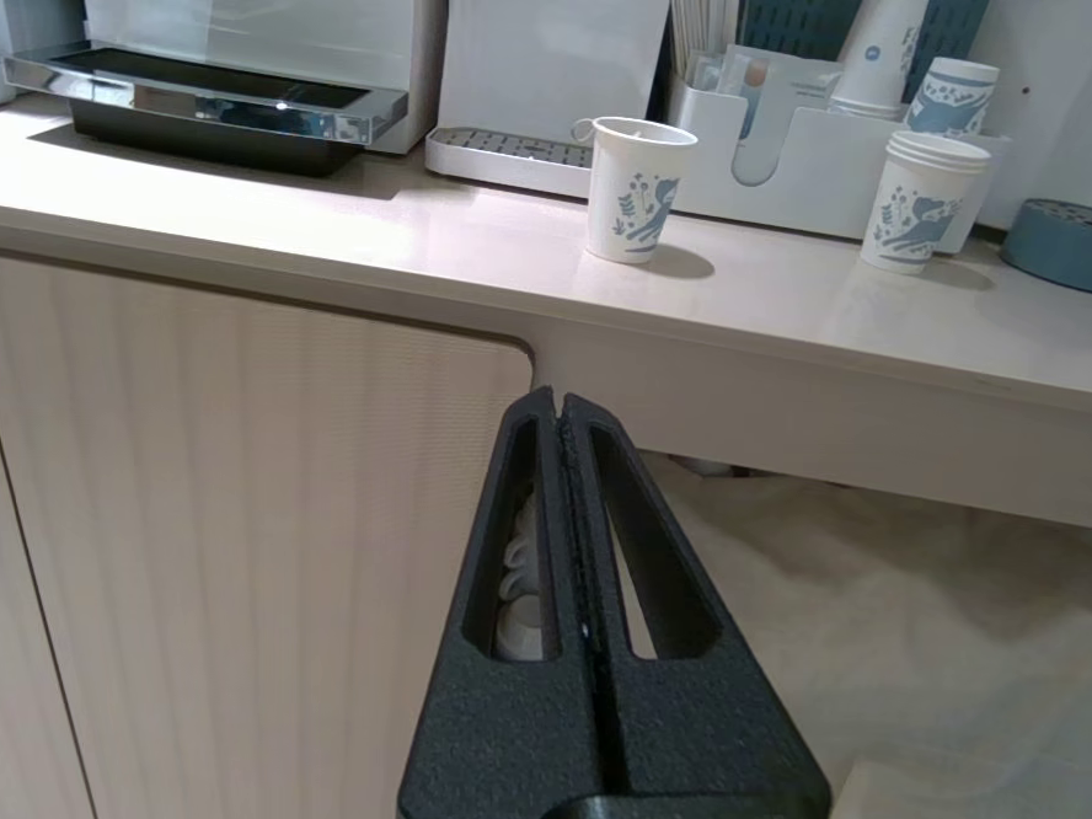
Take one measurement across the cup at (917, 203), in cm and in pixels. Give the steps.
Real span ≈ 6.2 cm
Opposite edges: (877, 193), (956, 213)
Apparent span = √((956 − 877)² + (213 − 193)²) = 81 px
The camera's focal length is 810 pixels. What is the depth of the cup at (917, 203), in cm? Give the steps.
Depth = focal length × real span ÷ apparent span = 810 × 6.2 ÷ 81 = 62.0 cm
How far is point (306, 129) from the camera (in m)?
0.621
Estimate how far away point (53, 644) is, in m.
0.767
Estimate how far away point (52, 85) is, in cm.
63.8
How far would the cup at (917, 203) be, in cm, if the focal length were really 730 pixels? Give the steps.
Depth = focal length × real span ÷ apparent span = 730 × 6.2 ÷ 81 = 55.9 cm
